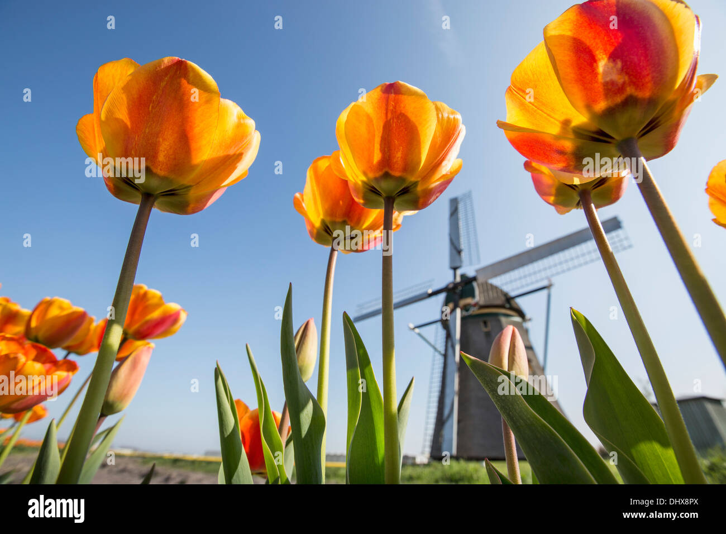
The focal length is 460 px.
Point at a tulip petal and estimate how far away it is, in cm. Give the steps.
Pixel: (163, 120)
Edge pixels: (153, 192), (172, 57)
Span in the image = √((172 - 153)² + (192 - 57)²) = 136 px
Real span ≈ 5.8 cm
Distance = focal length × real span / span in the image = 460 × 5.8 / 136 = 19.6 cm
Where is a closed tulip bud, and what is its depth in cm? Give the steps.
Pixel: (126, 380)
Edge pixels: (106, 415), (148, 343)
Span in the image = √((148 - 106)² + (415 - 343)²) = 83 px
Real span ≈ 4.7 cm
Distance = focal length × real span / span in the image = 460 × 4.7 / 83 = 26.0 cm
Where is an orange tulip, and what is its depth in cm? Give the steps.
Pixel: (166, 134)
Edge pixels: (94, 99), (246, 172)
Span in the image = √((246 - 94)² + (172 - 99)²) = 169 px
Real span ≈ 7.3 cm
Distance = focal length × real span / span in the image = 460 × 7.3 / 169 = 19.9 cm
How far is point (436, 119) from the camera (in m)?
0.240
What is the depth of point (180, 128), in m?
0.198
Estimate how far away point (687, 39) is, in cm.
17.3
